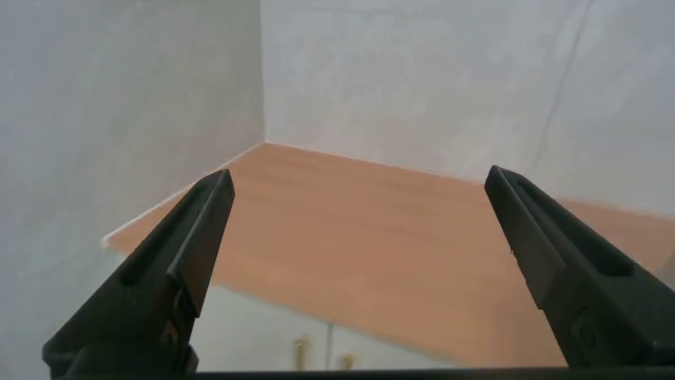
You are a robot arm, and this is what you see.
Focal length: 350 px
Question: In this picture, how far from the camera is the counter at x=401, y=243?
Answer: About 653 mm.

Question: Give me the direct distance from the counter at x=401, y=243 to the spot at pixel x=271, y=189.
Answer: About 340 mm.

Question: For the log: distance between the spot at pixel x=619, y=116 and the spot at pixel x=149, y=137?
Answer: About 1025 mm.

